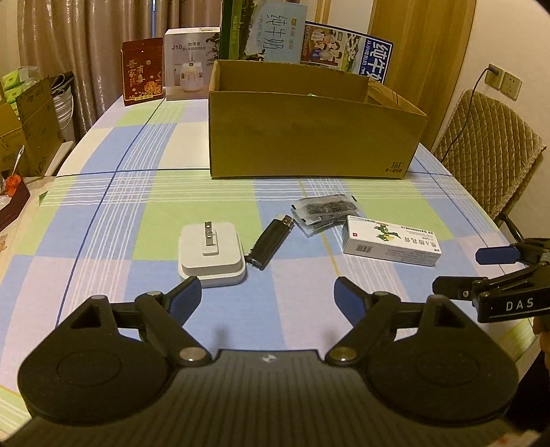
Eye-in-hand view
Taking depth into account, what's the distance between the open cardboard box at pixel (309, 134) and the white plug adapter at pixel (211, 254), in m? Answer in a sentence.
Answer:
The vector from the open cardboard box at pixel (309, 134) to the white plug adapter at pixel (211, 254) has a length of 0.209 meters.
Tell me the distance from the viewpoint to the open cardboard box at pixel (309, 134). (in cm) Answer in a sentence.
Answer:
From where the picture was taken, the open cardboard box at pixel (309, 134) is about 33.1 centimeters away.
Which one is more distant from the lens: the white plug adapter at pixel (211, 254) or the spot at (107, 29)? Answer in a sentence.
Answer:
In this photo, of the white plug adapter at pixel (211, 254) and the spot at (107, 29), the more distant one is the spot at (107, 29).
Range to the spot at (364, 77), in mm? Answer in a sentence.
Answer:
The camera is separated from the spot at (364, 77) by 472 millimeters.
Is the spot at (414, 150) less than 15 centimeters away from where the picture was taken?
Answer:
no
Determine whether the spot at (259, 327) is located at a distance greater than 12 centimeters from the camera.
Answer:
yes
